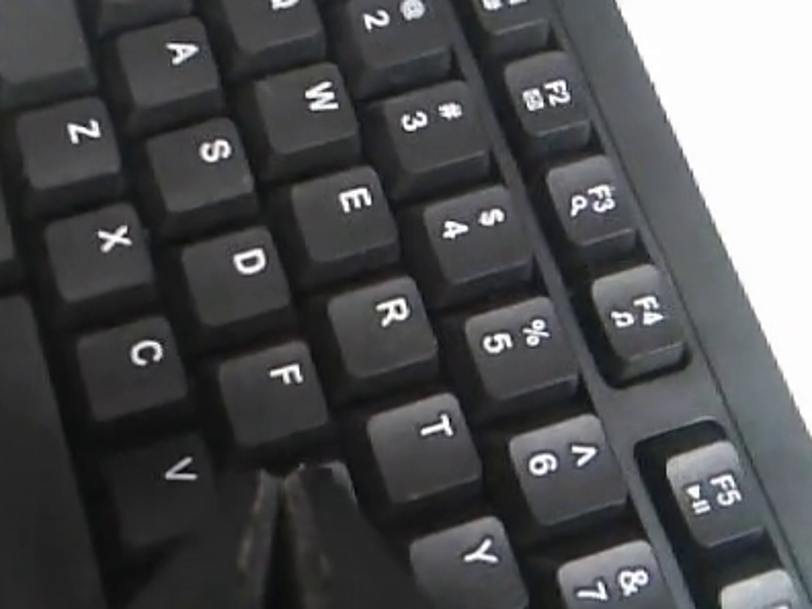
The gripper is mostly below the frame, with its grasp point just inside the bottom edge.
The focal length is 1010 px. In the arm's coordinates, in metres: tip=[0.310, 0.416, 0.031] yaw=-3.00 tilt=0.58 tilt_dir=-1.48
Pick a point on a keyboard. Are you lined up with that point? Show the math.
Keyboard: at (181, 169)
Going straight down, the gripper lands at: (266, 586)
Offset right in the image: about -0.014 m
Offset up in the image: about 0.064 m
Image right, in the arm's axes = (cos(yaw), sin(yaw)) = (cos(-3.00), sin(-3.00)) = (-0.990, -0.141)
Image up, in the arm's axes = (-sin(yaw), cos(yaw)) = (0.141, -0.990)
Move = offset right * image right + offset up * image up = -0.014 * (-0.990, -0.141) + 0.064 * (0.141, -0.990) = (0.023, -0.061) m
Target = tip + move = (0.310, 0.416) + (0.023, -0.061) = (0.333, 0.355) m
Length of the move = sqrt(0.023^2 + (-0.061)^2) = 0.065 m
Lined up (within 0.02 m)? 0.065 >= 0.02, so no
